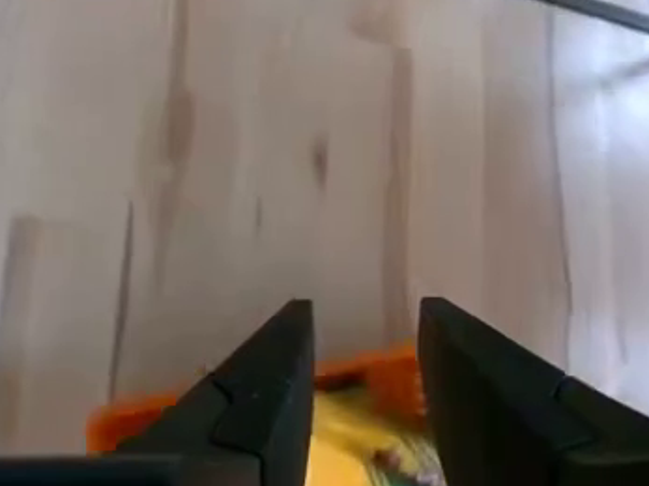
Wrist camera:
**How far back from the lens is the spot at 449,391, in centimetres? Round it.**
9 cm

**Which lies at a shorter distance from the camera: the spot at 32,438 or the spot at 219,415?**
the spot at 219,415

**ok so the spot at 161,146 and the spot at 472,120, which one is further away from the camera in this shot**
the spot at 472,120

